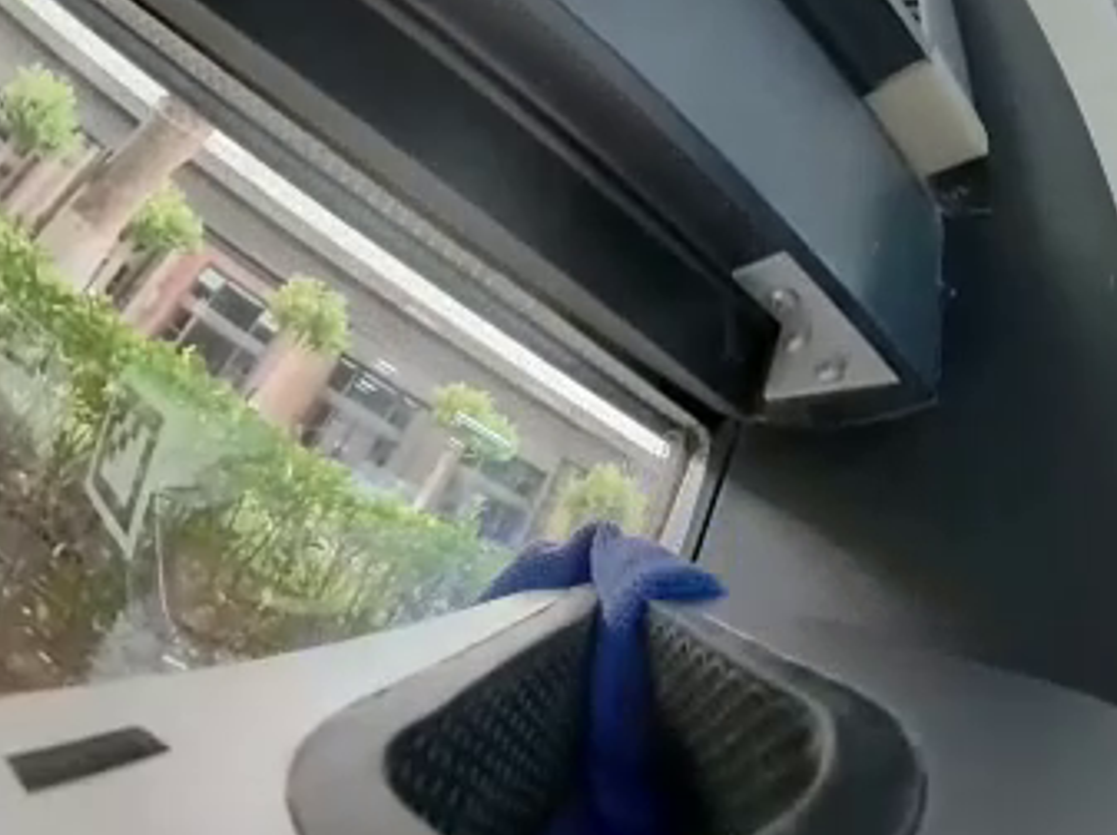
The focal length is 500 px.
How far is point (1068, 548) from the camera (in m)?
0.073
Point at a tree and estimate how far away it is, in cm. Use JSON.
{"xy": [604, 495], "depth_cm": 16.2}
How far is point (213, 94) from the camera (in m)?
0.103
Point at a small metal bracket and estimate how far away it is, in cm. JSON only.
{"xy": [826, 359], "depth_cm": 13.5}
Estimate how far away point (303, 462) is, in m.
0.120
